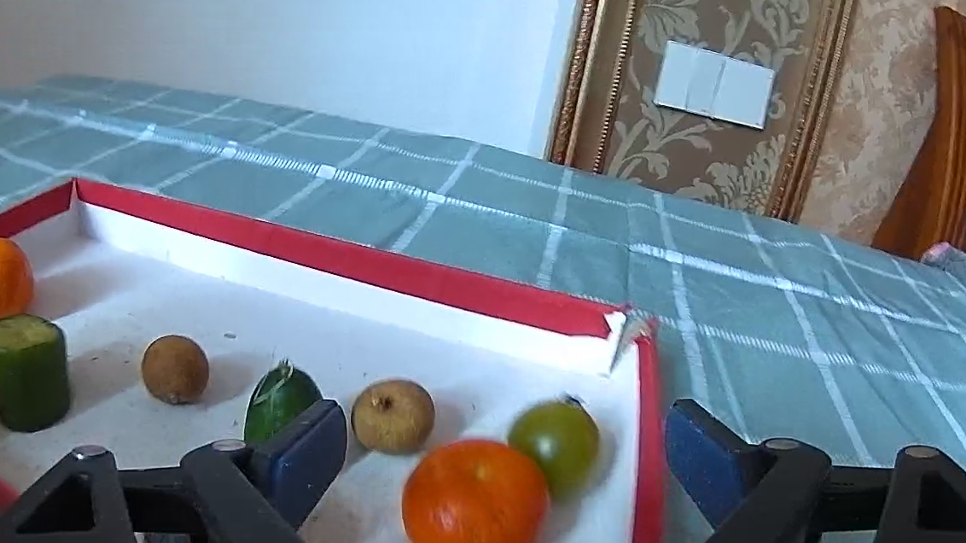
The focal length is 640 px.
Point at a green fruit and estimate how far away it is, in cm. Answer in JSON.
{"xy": [556, 447], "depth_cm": 20.7}
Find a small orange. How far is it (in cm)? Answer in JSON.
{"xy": [475, 505], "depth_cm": 17.1}
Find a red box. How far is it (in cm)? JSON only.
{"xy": [360, 259], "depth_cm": 29.6}
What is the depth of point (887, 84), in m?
0.910
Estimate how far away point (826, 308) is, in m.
0.429
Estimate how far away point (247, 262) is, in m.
0.300
